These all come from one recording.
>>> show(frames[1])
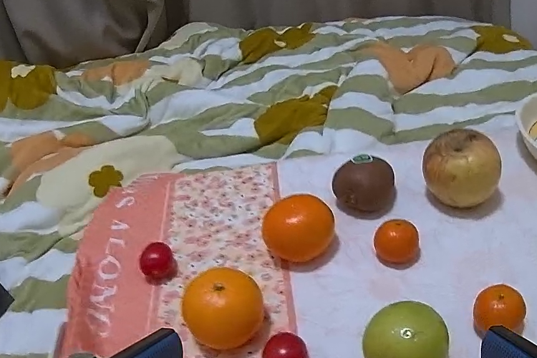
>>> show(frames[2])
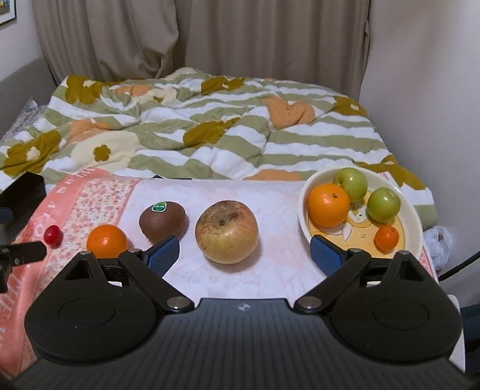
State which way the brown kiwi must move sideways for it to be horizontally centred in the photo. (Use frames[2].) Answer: right
